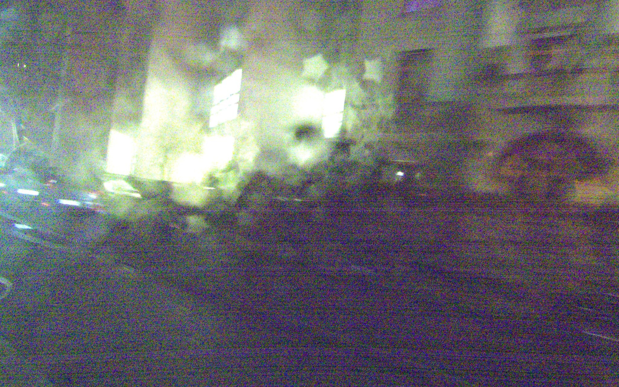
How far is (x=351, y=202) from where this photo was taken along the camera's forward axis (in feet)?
22.0

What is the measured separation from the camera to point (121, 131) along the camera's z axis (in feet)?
81.7

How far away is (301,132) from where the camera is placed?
1905 centimetres

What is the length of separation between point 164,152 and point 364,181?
728 inches

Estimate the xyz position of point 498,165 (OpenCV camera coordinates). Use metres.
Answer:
(5.89, -1.10, 9.99)

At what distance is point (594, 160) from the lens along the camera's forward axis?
8.83 metres

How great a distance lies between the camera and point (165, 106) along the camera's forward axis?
21.5 metres

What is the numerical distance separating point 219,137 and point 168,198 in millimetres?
10556

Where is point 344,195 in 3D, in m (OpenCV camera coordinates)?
(0.73, -0.14, 6.88)

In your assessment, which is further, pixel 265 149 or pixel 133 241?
pixel 265 149

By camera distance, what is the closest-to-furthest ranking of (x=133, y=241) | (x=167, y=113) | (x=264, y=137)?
(x=133, y=241), (x=264, y=137), (x=167, y=113)

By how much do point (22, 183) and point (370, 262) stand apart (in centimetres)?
1194

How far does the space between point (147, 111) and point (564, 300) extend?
75.1ft

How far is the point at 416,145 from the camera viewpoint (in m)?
11.8

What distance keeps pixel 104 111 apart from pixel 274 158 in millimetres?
22147

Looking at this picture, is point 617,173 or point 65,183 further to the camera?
point 65,183

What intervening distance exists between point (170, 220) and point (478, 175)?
9.07m

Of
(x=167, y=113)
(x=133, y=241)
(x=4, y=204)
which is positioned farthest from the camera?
(x=167, y=113)

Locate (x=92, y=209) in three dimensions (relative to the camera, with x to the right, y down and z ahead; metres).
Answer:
(-6.63, 0.21, 9.65)

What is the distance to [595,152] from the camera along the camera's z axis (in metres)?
8.85

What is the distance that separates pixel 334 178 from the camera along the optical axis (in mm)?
7008

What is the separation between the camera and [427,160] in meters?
11.6
